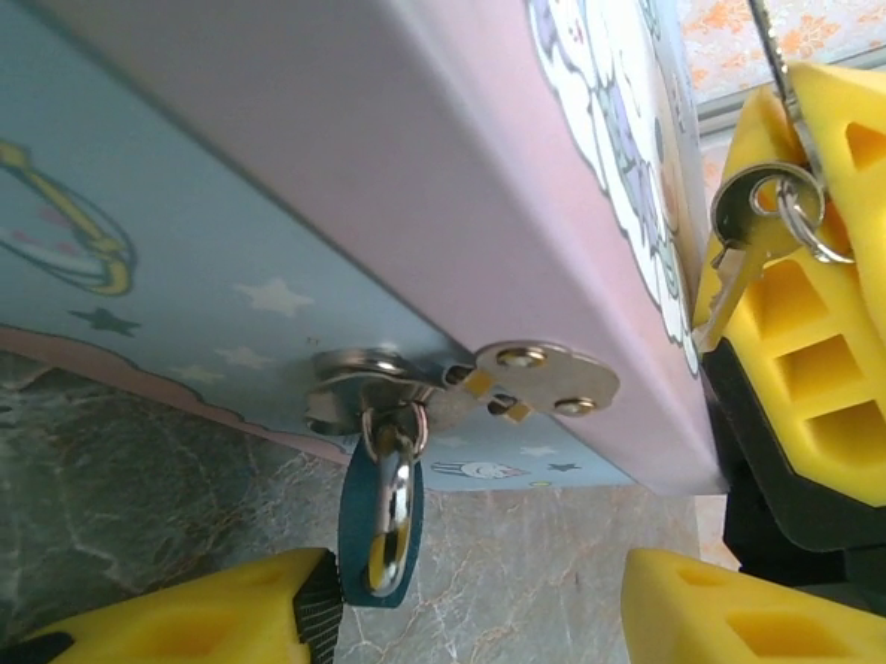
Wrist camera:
tool-frame move to the pastel tin box seen at (254, 187) (centimetres; use signs: + is right and up and forward): -1.6, +6.5, -2.6
